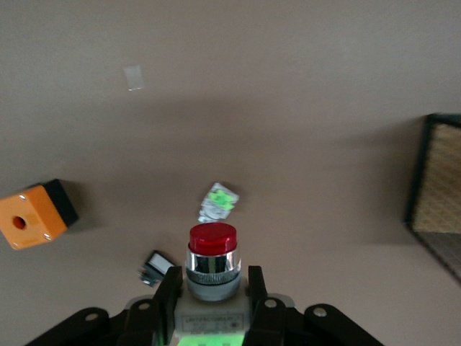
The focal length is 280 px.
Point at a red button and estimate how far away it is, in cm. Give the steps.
Pixel: (213, 238)
Edges: (190, 239), (235, 239)
Apparent size = 235 - 190 = 45 px
Physical size ≈ 2.2 cm
Depth = focal length · physical size / apparent size = 280 · 2.2 / 45 = 13.7 cm
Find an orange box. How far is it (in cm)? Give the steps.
Pixel: (37, 214)
Edges: (25, 190), (47, 242)
Apparent size = √((47 - 25)² + (242 - 190)²) = 56 px
Physical size ≈ 8.0 cm
Depth = focal length · physical size / apparent size = 280 · 8.0 / 56 = 40.0 cm
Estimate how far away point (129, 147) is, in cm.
40.8
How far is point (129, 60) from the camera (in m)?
0.366
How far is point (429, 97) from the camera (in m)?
0.341
